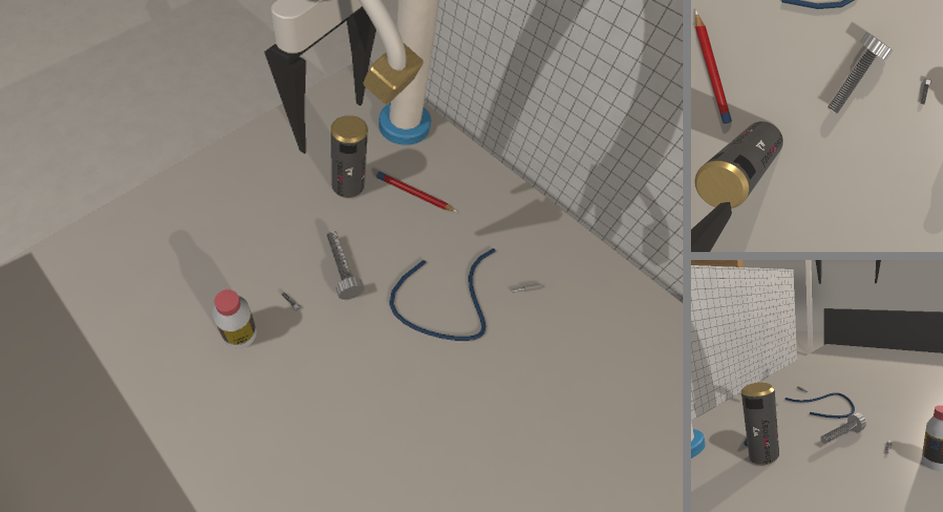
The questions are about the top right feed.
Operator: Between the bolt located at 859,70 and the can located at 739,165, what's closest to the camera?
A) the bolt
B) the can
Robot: B)
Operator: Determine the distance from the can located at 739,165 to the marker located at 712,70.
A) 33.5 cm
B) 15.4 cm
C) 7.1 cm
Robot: B)
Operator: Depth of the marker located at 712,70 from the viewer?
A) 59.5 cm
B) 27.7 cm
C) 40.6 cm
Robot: C)
